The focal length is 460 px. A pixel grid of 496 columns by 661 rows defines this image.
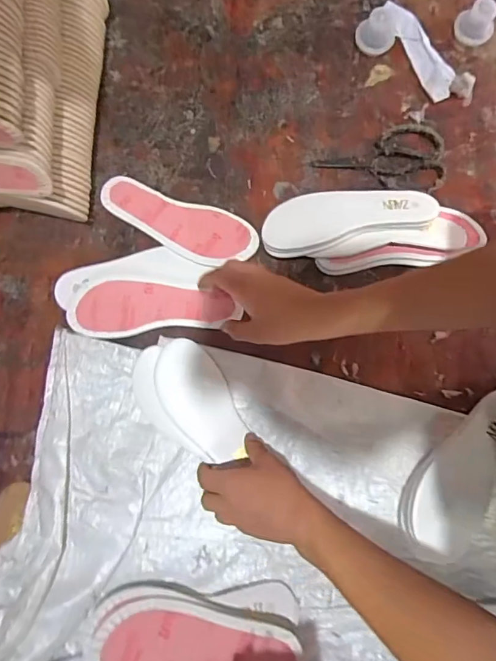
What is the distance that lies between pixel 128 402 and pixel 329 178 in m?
0.406

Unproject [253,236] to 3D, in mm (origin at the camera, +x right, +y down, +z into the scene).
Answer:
(7, -125, 606)

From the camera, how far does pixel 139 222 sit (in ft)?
1.981

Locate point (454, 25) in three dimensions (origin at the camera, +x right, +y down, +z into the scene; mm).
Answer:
(302, -447, 665)

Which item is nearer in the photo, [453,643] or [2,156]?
[453,643]

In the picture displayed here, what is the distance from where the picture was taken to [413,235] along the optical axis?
581 millimetres

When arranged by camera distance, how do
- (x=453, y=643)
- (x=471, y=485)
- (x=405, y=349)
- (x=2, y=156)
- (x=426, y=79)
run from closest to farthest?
(x=453, y=643)
(x=2, y=156)
(x=471, y=485)
(x=405, y=349)
(x=426, y=79)

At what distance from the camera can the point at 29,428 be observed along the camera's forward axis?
1.884 ft

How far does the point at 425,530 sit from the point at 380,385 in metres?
0.171

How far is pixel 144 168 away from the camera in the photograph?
62.5 cm

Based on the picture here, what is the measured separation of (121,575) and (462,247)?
1.909ft

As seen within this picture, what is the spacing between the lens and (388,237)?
585 millimetres

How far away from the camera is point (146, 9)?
2.184ft

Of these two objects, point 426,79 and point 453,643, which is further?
point 426,79

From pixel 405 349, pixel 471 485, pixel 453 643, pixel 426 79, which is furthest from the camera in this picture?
pixel 426 79

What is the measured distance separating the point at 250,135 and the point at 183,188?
0.124 meters

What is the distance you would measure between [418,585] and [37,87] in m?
0.608

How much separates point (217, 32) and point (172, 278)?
0.380 metres

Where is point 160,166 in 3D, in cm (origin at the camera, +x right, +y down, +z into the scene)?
(-12.1, -22.8, 62.8)

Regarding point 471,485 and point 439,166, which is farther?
point 439,166

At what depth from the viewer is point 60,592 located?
0.521 meters

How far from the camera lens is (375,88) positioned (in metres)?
0.658

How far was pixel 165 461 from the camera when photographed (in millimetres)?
560
